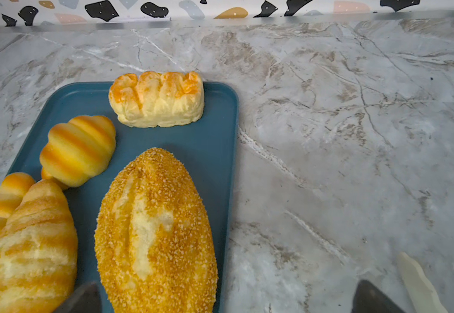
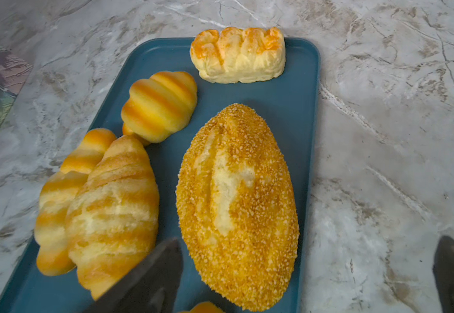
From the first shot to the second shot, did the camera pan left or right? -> Left.
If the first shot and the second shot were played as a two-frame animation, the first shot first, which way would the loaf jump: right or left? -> Right.
